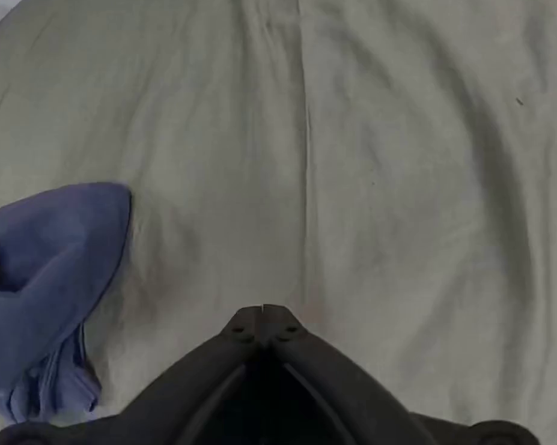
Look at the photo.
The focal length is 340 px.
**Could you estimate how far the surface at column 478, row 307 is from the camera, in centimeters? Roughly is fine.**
14 centimeters

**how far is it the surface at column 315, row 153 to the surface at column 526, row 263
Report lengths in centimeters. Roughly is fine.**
13 centimeters

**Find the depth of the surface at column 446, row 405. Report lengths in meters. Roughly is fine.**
0.13 meters

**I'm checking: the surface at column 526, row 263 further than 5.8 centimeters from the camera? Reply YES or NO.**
YES

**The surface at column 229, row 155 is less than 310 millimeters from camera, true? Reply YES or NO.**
YES

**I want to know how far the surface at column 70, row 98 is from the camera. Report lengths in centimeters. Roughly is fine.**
31 centimeters

